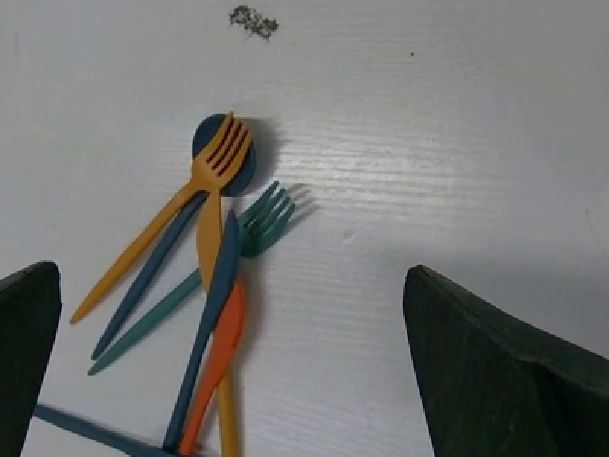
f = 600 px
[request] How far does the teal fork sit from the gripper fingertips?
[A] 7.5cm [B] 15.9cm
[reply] [B] 15.9cm
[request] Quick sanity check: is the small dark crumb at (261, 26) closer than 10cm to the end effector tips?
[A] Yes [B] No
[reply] [B] No
